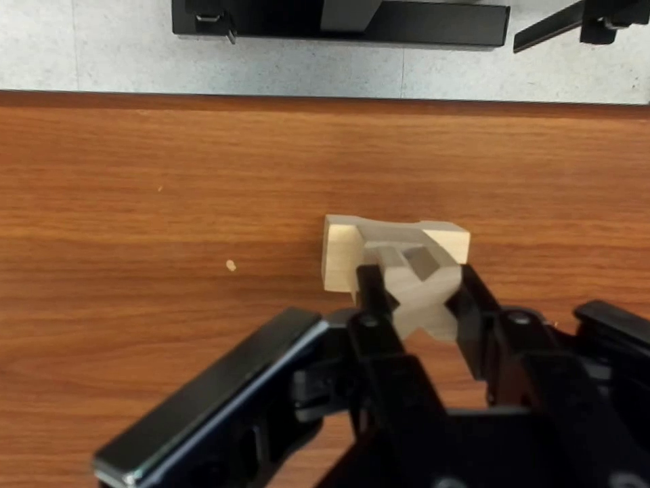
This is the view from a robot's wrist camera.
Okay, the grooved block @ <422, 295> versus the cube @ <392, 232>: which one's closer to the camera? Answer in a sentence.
In the comparison between the grooved block @ <422, 295> and the cube @ <392, 232>, the closer to the camera is the grooved block.

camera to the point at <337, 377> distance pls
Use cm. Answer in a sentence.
In camera coordinates, the point at <337, 377> has a depth of 11.5 cm.

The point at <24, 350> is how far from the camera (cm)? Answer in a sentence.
The estimated depth of the point at <24, 350> from the camera is 24.6 cm.

